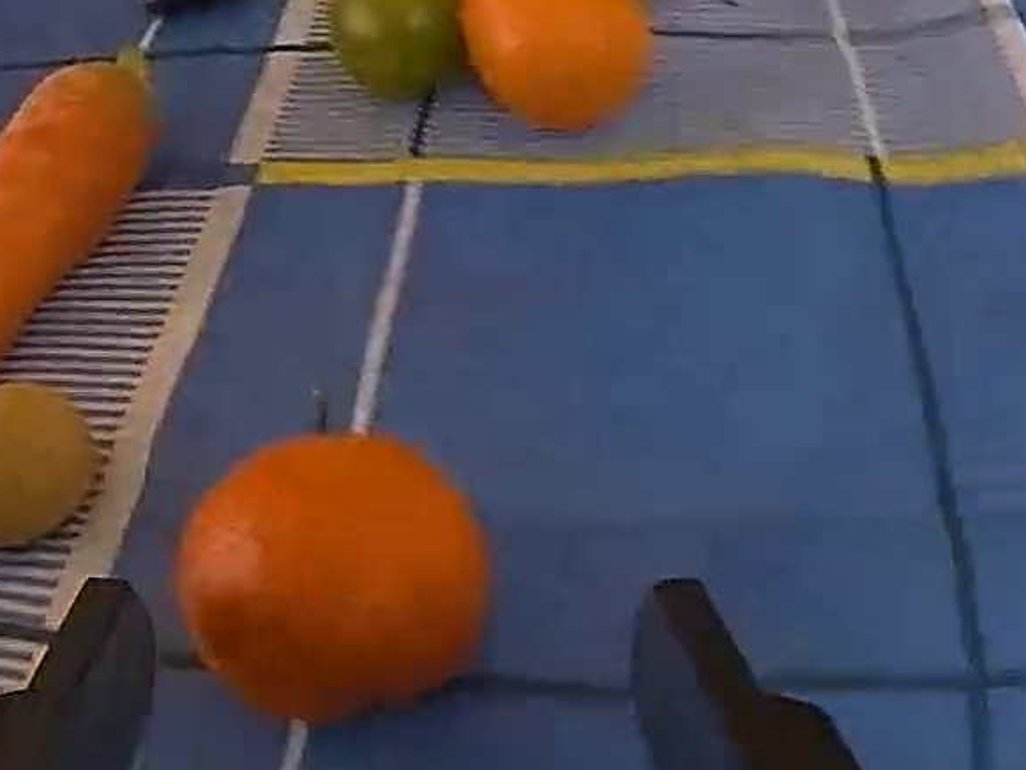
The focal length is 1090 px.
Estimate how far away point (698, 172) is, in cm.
20.5
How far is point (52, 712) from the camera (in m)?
0.089
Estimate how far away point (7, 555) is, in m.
0.166
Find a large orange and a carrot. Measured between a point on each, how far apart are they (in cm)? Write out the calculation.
Large orange: at (336, 571), depth ≈ 11.9 cm
Carrot: at (15, 267), depth ≈ 19.3 cm
Offset across the image ≈ 7.3 cm
Depth offset = 19.3 - 11.9 = 7.4 cm
Total distance = √(offset across the image² + depth offset²) = √(7.3² + 7.4²) = 10.4 cm
